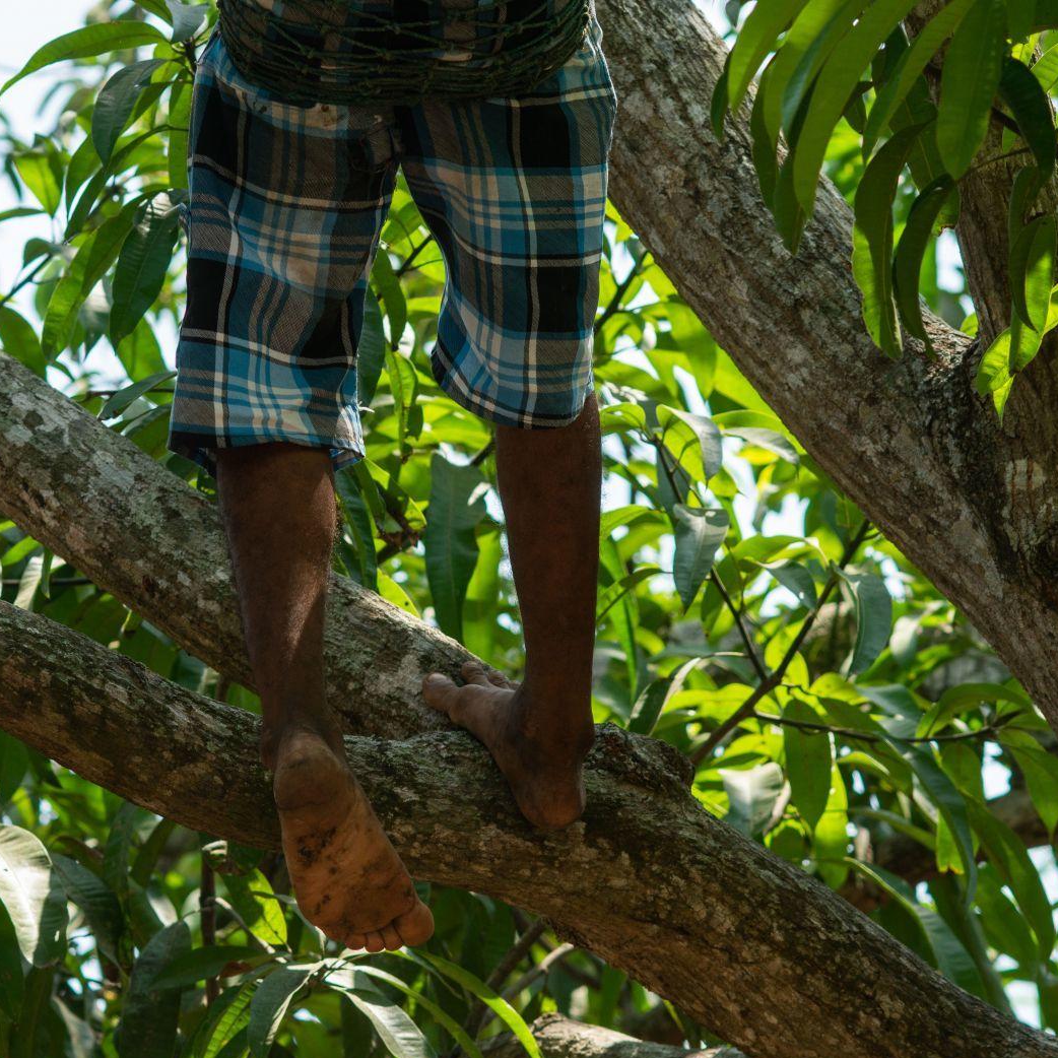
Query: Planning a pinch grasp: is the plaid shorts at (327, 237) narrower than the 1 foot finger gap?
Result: no
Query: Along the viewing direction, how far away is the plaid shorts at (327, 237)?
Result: 9.5 feet
